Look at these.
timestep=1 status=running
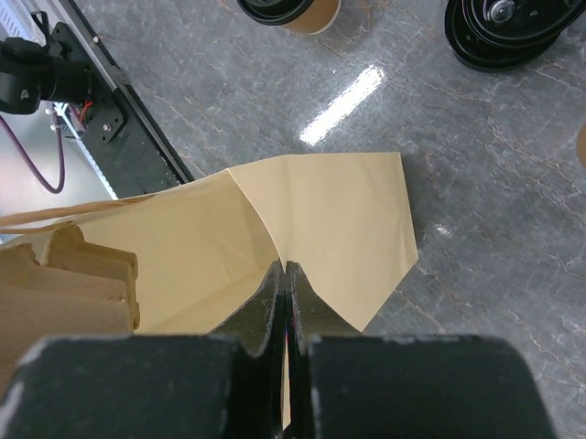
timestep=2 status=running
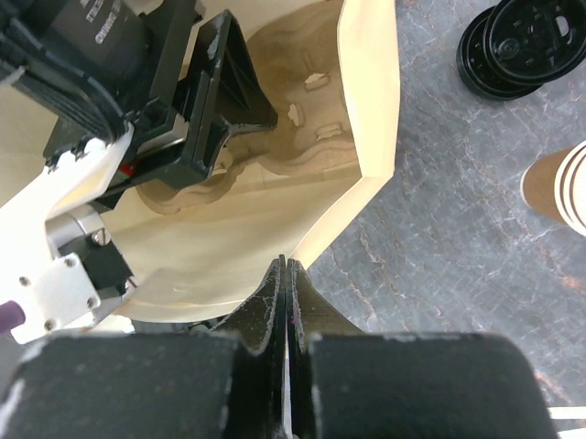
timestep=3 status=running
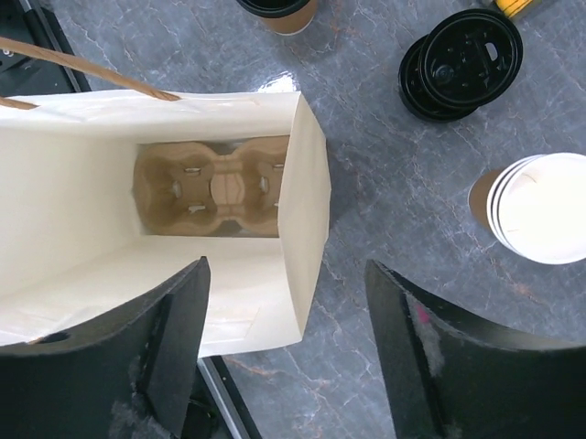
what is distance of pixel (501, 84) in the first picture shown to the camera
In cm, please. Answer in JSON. {"estimate_cm": 32.7}
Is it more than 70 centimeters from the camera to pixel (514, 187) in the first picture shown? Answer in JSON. {"estimate": false}
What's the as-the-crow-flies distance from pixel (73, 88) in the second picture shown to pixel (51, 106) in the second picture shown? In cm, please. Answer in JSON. {"estimate_cm": 1.5}
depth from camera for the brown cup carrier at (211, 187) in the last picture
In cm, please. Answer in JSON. {"estimate_cm": 39.1}
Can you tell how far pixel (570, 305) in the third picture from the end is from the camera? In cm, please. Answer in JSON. {"estimate_cm": 33.3}
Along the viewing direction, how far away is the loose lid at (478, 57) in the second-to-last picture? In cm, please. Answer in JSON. {"estimate_cm": 34.4}
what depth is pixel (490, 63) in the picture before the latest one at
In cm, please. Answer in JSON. {"estimate_cm": 33.8}
